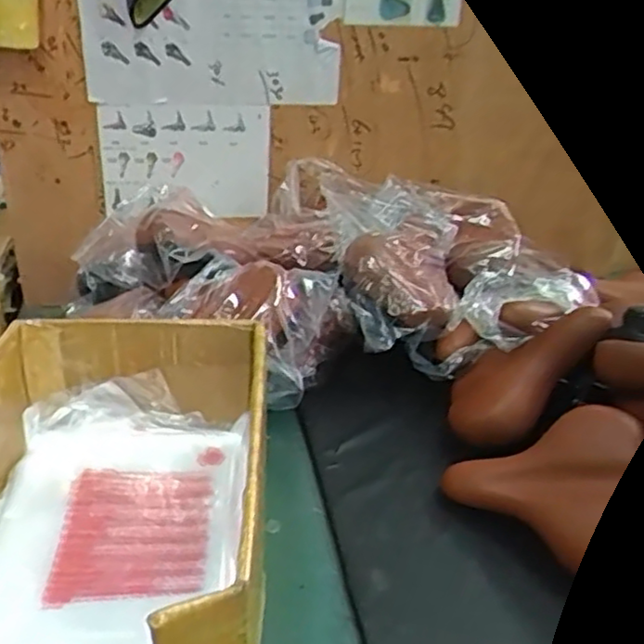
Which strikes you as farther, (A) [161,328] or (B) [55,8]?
(B) [55,8]

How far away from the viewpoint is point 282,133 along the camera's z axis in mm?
1167

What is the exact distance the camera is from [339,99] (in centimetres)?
113.2

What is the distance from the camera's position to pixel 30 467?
2.714 ft

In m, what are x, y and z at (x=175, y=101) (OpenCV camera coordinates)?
(-0.232, -0.350, 1.083)

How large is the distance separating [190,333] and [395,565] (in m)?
0.36

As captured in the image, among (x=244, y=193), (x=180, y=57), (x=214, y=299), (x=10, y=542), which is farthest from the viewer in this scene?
(x=244, y=193)

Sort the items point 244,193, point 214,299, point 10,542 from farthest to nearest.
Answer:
point 244,193 → point 214,299 → point 10,542

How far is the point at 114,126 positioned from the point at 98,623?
0.75 m

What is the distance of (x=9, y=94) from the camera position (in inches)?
41.38

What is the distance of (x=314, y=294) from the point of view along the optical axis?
1.03m

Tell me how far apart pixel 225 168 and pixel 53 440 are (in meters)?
0.55

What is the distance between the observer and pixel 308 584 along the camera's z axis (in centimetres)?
76.2

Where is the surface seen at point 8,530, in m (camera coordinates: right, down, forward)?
(-0.343, 0.228, 0.746)

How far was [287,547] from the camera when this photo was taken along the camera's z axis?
80.7 centimetres

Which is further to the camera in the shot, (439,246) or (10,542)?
(439,246)

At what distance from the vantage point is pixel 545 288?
3.313ft

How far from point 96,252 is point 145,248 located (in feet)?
0.52

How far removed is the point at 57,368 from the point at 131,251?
0.33 metres

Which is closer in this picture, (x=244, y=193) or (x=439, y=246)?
(x=439, y=246)

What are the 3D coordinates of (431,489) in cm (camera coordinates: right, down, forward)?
(14.0, 21.5, 87.2)

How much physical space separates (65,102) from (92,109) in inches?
1.59

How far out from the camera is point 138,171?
1.14m
